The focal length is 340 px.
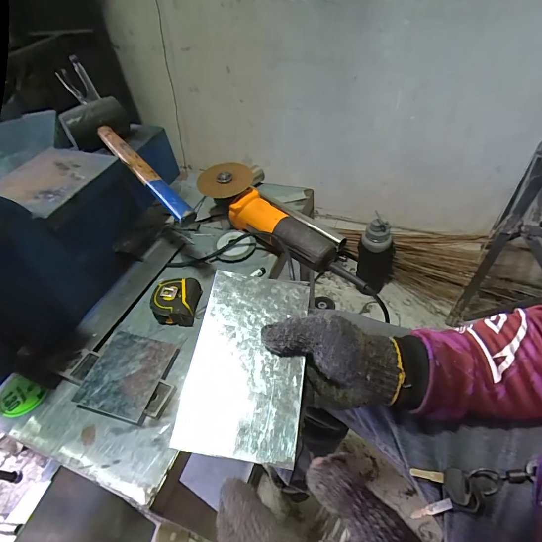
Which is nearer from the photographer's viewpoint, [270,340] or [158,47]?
[270,340]

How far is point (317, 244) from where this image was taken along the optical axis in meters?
0.543

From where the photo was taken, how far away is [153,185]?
1.659 ft

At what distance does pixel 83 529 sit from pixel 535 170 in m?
1.270

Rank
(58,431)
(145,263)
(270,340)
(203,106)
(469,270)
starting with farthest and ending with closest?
(203,106)
(469,270)
(145,263)
(58,431)
(270,340)

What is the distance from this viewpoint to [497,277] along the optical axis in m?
1.113

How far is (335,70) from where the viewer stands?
3.469 feet

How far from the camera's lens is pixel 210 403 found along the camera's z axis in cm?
29.4

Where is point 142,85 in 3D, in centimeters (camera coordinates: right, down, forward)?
(-51.1, -73.6, 136.3)

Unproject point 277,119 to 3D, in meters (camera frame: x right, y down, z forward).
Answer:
(0.024, -0.593, 1.349)

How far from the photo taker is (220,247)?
24.49 inches

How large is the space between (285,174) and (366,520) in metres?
1.375

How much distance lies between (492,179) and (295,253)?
2.955 feet

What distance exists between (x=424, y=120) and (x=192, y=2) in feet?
2.660

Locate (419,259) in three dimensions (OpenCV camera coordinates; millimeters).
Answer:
(483, -38, 1116)

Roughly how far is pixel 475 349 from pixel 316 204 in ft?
4.013

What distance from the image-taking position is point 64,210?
0.453 meters

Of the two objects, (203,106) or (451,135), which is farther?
(203,106)

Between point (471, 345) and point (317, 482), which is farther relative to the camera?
point (471, 345)

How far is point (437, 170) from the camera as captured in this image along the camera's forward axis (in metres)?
1.166

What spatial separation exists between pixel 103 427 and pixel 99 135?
0.444 metres

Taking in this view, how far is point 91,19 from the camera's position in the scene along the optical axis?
1.217m

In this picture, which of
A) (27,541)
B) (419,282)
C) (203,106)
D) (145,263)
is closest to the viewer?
(145,263)
